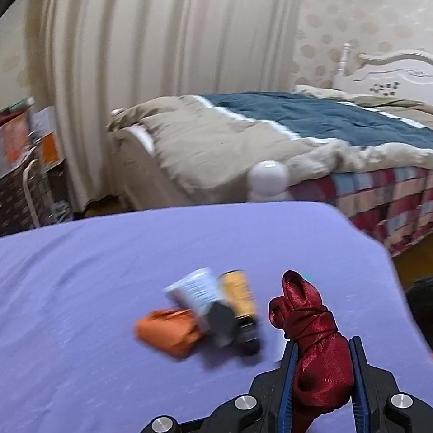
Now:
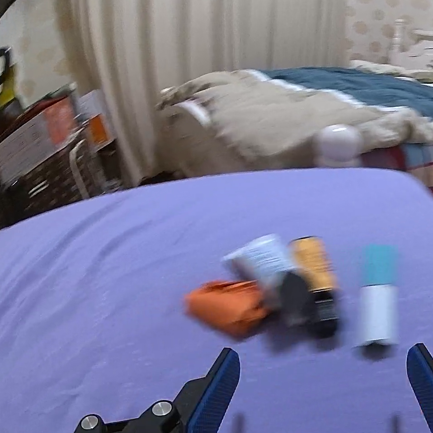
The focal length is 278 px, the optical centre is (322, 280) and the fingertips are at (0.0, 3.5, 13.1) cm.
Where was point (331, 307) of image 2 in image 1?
[253, 330]
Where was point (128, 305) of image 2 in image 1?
[86, 331]
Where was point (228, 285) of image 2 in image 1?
[169, 314]
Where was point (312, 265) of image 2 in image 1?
[237, 295]
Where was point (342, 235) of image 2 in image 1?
[265, 267]
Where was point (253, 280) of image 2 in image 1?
[189, 309]
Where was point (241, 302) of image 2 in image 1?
[180, 328]
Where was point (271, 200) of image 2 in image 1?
[206, 236]
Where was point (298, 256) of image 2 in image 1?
[226, 288]
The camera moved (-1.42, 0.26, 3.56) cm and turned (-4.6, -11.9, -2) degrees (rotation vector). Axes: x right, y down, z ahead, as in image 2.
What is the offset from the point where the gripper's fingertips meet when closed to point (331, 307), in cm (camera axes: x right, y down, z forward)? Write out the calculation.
Same point in image 1: (253, 330)
Lens distortion: too large to triangulate
Depth by eye: about 16.0 cm
Right of the camera = (x - centre x) * depth / focal length = (331 - 322) * 16.0 / 278 = 0.5 cm
Down from the camera = (y - centre y) * depth / focal length = (307 - 280) * 16.0 / 278 = 1.6 cm
From the fingertips = (right, down, depth) - fingertips = (0.5, 1.6, 16.0) - (0.0, 3.5, 13.1) = (0.5, -1.9, 2.9) cm
Between the fingers? no
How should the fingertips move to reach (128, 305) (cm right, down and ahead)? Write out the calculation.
Same point in image 1: (86, 331)
Lens distortion: too large to triangulate
Depth by eye: about 17.3 cm
Right of the camera: about -14.7 cm
Down from the camera: about 1.9 cm
From the fingertips = (right, down, depth) - fingertips = (-14.7, 1.9, 17.3) - (0.0, 3.5, 13.1) = (-14.7, -1.6, 4.2) cm
Between the fingers? no
